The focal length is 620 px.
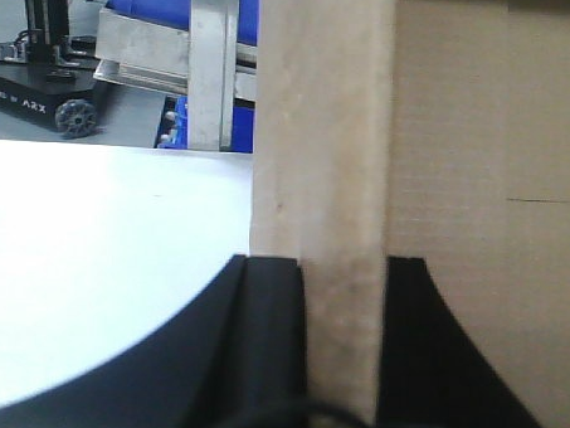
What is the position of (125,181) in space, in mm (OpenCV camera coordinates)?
(-212, -44, 841)

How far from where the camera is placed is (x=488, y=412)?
7.2 cm

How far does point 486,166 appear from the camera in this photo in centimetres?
34.3

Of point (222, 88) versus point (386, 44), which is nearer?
point (386, 44)

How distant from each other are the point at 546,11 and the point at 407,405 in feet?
1.085

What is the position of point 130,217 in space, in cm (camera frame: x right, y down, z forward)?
(-18.8, 0.3, 77.4)

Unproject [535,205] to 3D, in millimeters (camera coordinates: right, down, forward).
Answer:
(142, -5, 349)

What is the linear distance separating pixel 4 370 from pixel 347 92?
56.3 cm

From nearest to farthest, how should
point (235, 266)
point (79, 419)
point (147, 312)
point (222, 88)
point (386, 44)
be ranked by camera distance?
point (79, 419), point (386, 44), point (235, 266), point (147, 312), point (222, 88)

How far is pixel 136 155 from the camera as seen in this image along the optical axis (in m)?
0.895

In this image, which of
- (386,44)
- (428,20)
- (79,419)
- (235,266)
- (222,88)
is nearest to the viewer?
(79,419)

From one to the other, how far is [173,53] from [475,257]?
684mm

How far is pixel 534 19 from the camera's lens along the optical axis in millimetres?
342

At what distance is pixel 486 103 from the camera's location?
340 mm

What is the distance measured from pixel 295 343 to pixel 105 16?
902mm

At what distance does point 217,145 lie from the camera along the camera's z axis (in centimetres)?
92.8

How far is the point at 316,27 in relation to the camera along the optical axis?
0.382 ft

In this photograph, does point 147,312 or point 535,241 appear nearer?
point 535,241

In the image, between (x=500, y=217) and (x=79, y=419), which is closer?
(x=79, y=419)

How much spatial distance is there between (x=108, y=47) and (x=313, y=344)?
36.08 inches

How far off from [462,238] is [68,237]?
492mm

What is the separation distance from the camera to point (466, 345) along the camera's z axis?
0.085 metres

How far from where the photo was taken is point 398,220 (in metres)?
0.338
